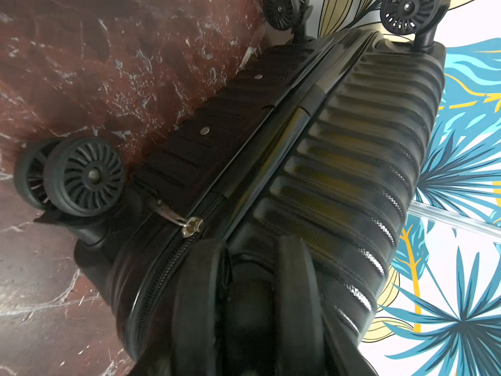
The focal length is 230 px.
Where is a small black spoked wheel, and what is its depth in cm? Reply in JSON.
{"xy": [282, 8], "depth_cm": 30.1}
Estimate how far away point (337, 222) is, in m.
0.135
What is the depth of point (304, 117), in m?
0.185
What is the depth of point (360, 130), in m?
0.176
